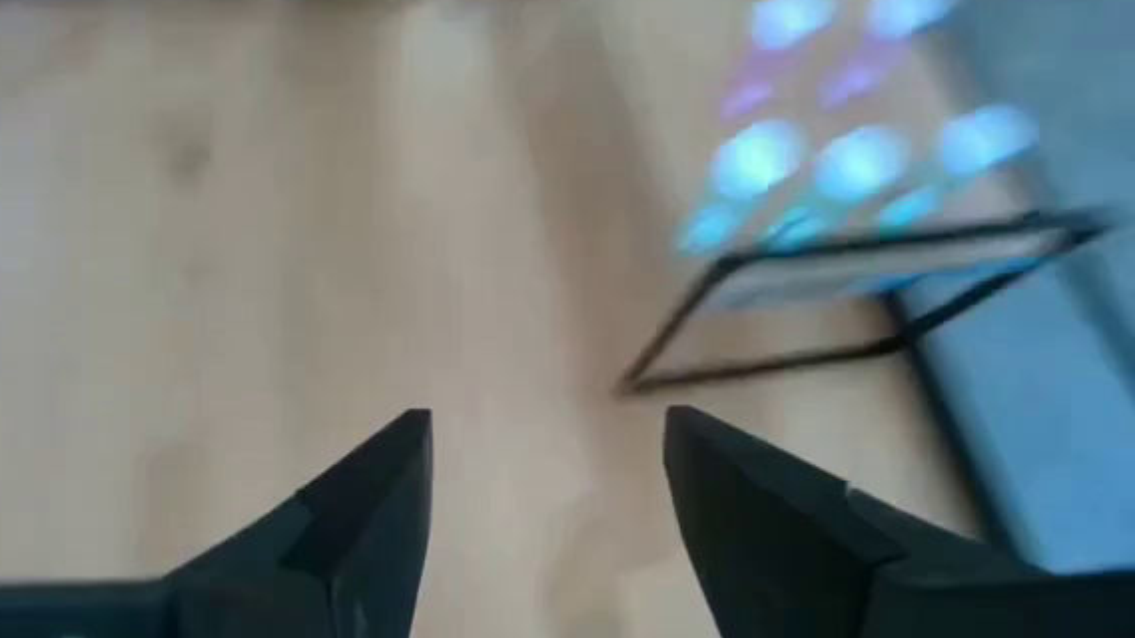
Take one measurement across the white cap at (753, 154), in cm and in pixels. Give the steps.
Real size: about 2.6 cm
Edge pixels: (740, 135), (774, 184)
Apparent size = sqrt((774 - 740)^2 + (184 - 135)^2) = 60 px
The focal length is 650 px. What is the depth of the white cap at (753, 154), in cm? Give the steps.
Distance = focal length * real size / apparent size = 650 * 2.6 / 60 = 28.2 cm
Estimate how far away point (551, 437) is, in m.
0.43
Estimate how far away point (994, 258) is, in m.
0.31
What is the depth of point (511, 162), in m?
0.51
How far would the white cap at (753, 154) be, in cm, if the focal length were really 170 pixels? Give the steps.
Distance = focal length * real size / apparent size = 170 * 2.6 / 60 = 7.4 cm
